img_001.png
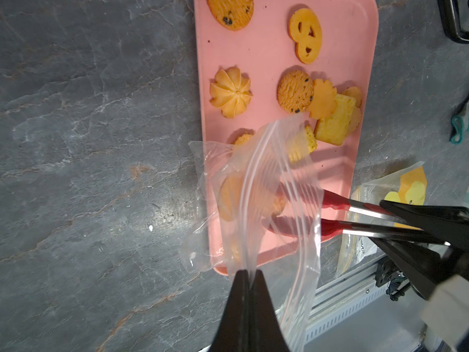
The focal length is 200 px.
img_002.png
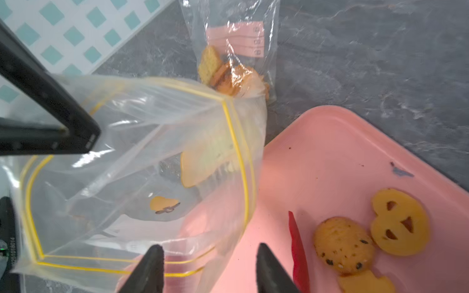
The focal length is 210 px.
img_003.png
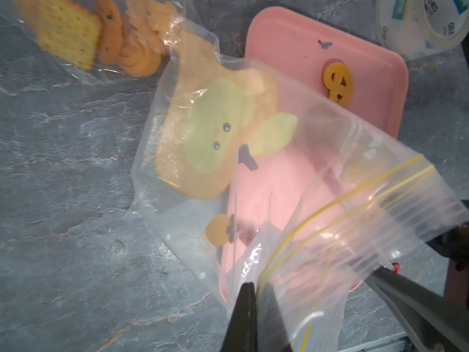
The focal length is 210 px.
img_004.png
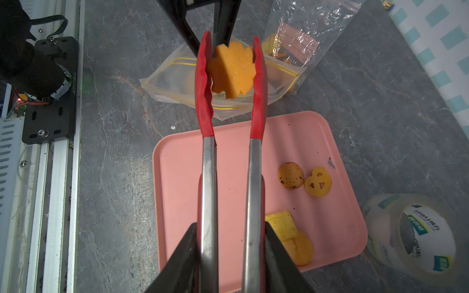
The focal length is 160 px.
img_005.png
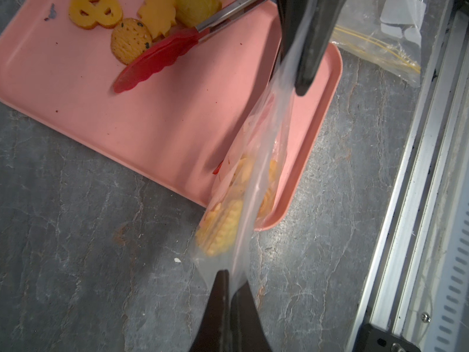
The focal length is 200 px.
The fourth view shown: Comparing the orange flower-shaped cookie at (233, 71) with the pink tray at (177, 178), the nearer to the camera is the orange flower-shaped cookie.
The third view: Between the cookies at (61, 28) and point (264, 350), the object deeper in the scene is the cookies at (61, 28).
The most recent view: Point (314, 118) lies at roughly 225mm from the camera.
